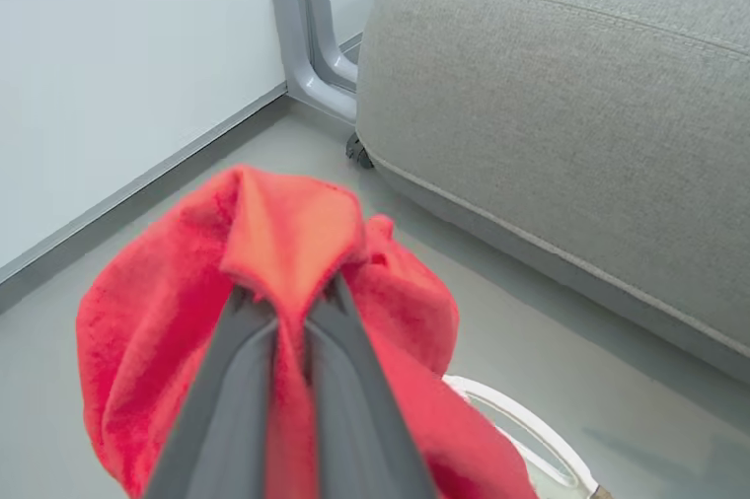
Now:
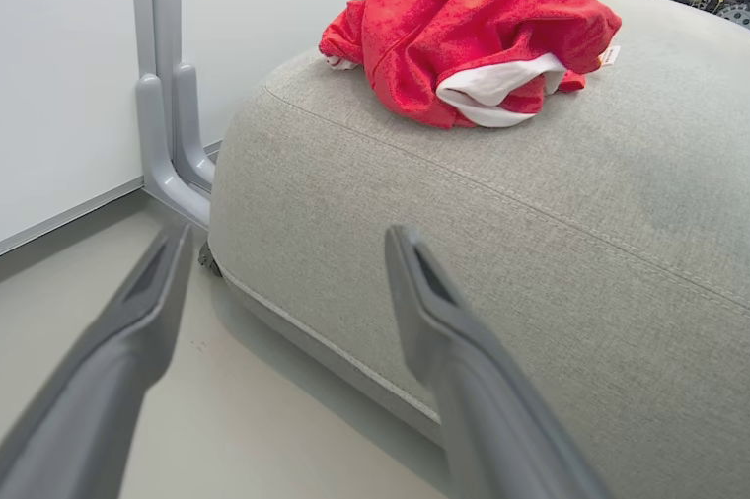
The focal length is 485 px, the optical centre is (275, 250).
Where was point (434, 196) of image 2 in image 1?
[597, 46]
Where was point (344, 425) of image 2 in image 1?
[502, 295]
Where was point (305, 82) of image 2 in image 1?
out of view
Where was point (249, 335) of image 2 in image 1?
[400, 220]
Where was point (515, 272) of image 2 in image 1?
[690, 114]
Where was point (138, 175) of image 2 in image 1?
[281, 80]
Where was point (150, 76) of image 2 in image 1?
out of view
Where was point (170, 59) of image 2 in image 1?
out of view
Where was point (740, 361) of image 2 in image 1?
out of view
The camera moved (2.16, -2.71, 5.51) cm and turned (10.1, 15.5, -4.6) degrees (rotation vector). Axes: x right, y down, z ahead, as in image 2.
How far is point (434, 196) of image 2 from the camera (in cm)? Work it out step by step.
Match in image 1: (597, 46)
Lens distortion: too large to triangulate
Depth ≈ 37.9 cm
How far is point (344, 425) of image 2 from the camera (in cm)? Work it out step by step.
Match in image 1: (502, 295)
Lens distortion: small
With the camera's turn undone = (502, 295) rotated by (-10.1, -15.5, 4.6) degrees = (354, 389)
Shift in y = 389 − 425 = -36 px
Pixels from centre = 389 − 250 = 139 px
Depth = (focal length × move down − pixels from centre × move ahead) / shift = (485 × (-2.71) − 139 × 5.51) / (-36) = (-1314.35 − 765.89) / (-36) = -2080.24 / (-36) = 57.8 cm
